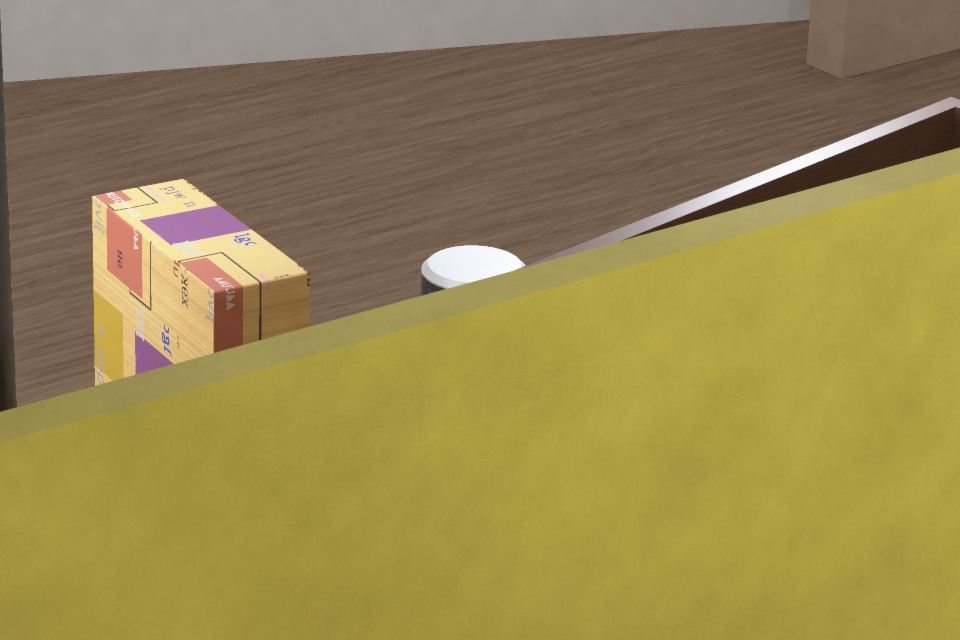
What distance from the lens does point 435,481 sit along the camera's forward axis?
1.26 m

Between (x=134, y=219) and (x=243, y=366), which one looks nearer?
(x=243, y=366)

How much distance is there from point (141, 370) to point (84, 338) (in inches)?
102.76

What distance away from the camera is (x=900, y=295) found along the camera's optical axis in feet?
4.52

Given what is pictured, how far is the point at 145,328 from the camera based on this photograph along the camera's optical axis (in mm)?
1958

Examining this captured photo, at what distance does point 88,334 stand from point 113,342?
8.504ft

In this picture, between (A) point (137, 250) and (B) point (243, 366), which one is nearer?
(B) point (243, 366)

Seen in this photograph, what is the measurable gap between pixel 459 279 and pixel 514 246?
2.77 meters

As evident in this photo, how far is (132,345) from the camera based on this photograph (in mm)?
1978

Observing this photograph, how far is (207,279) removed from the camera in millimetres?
1885

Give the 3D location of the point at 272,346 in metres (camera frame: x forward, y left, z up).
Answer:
(1.205, 0.072, -0.009)

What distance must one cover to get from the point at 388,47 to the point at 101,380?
3.60 meters

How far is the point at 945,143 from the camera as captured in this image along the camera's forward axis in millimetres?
2293

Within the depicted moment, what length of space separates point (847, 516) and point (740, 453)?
0.08 metres

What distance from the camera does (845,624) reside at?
1.43m

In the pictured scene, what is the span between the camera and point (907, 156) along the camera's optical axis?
7.430 feet

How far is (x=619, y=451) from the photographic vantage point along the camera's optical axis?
1311mm

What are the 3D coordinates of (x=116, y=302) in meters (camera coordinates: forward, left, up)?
(1.987, 0.208, 0.010)

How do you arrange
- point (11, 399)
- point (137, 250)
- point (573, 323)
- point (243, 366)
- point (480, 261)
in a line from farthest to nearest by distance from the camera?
point (480, 261) → point (137, 250) → point (11, 399) → point (573, 323) → point (243, 366)

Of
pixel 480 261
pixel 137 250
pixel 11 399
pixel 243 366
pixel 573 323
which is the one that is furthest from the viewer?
pixel 480 261

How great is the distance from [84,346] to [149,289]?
262.0 cm

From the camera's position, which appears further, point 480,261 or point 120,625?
point 480,261

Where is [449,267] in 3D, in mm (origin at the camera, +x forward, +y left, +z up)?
(2139, 19, 32)
